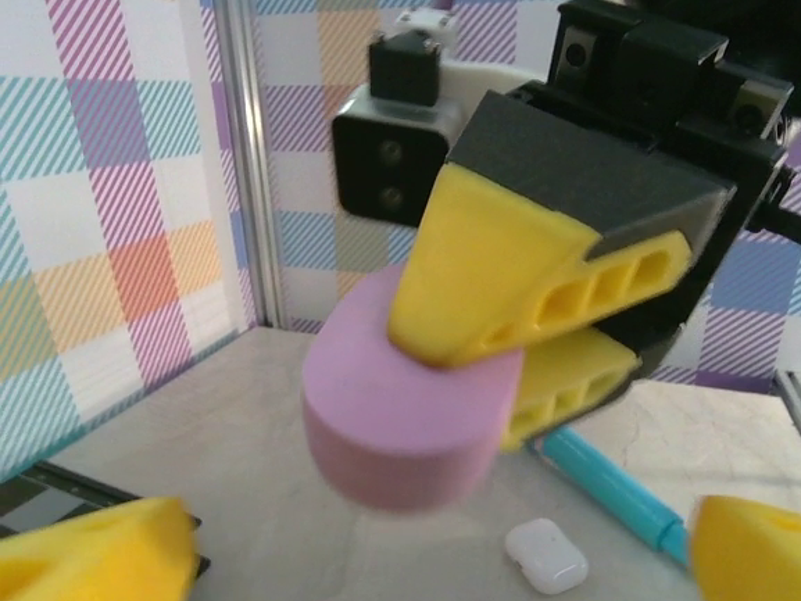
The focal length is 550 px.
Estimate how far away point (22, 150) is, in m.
0.507
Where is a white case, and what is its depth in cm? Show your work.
Position in the image: (544, 555)
Edge pixels: (522, 524), (571, 589)
Span in the image = sqrt((571 - 522)^2 + (589 - 524)^2) = 81 px
Real span ≈ 5.6 cm
Depth = focal length * real span / span in the image = 550 * 5.6 / 81 = 38.0 cm
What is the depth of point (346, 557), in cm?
41.2
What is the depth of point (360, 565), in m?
0.405
